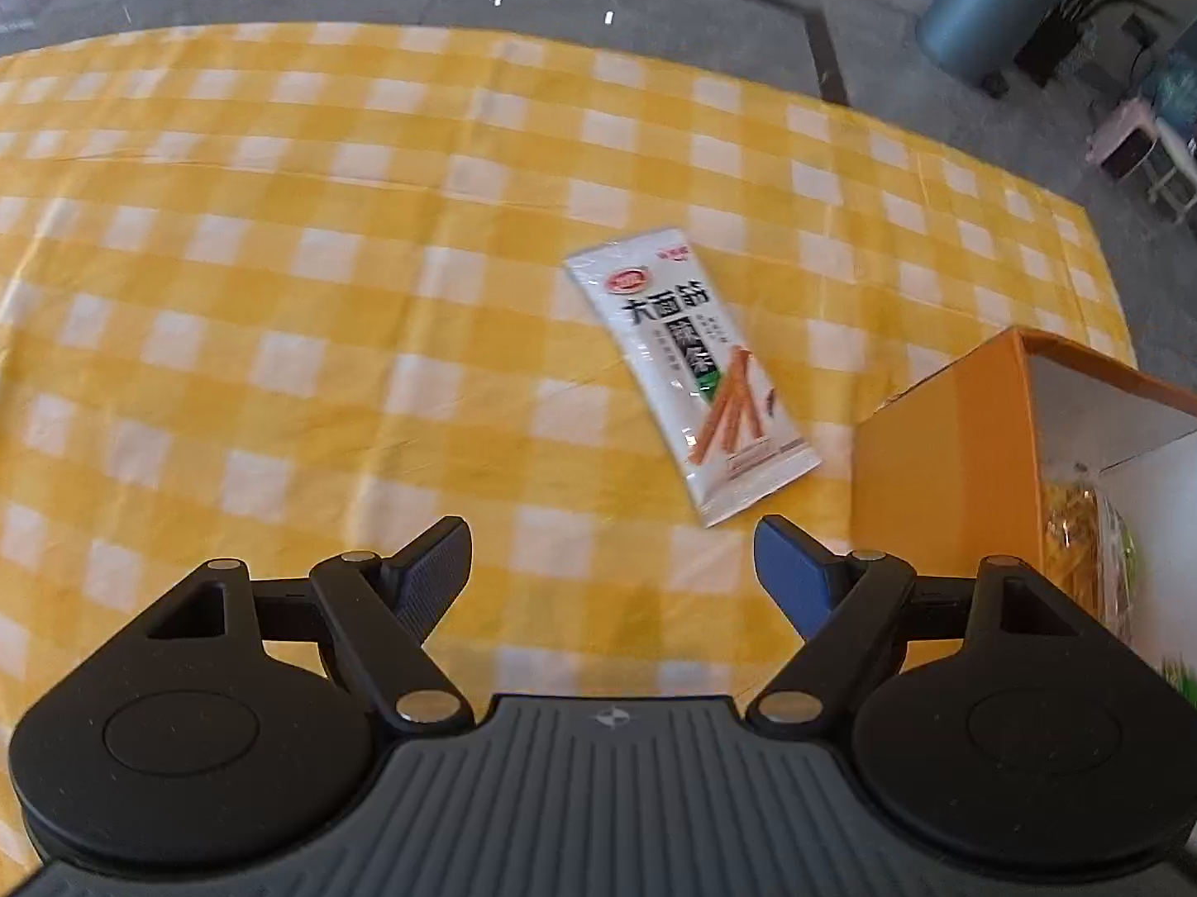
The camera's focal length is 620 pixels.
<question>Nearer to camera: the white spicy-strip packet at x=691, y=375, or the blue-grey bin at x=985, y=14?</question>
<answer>That's the white spicy-strip packet.</answer>
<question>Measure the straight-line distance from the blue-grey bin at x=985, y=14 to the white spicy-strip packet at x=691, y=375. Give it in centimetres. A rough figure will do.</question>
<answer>Straight line: 137 centimetres.</answer>
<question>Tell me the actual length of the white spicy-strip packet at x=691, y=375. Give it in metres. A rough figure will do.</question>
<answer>Approximately 0.13 metres.</answer>
